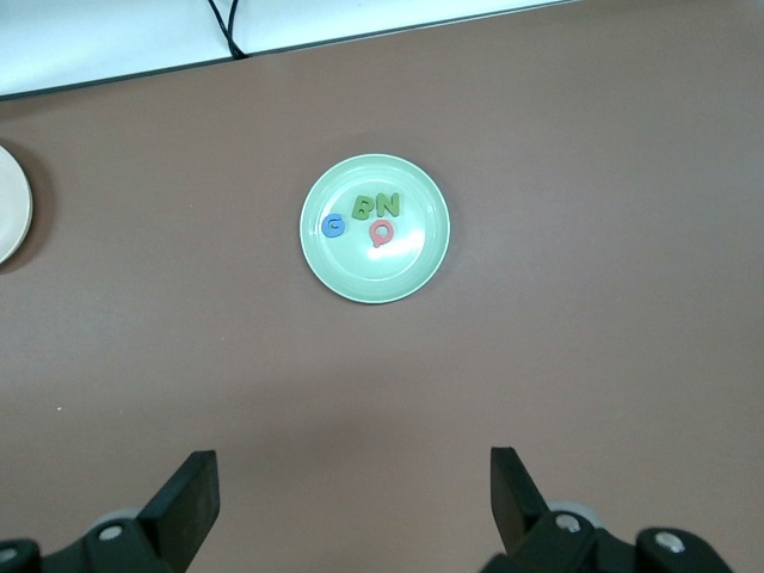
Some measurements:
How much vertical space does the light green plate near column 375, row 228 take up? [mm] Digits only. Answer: 17
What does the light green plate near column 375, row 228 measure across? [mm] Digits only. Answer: 198
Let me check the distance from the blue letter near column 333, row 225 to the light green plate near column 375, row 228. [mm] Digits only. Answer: 57
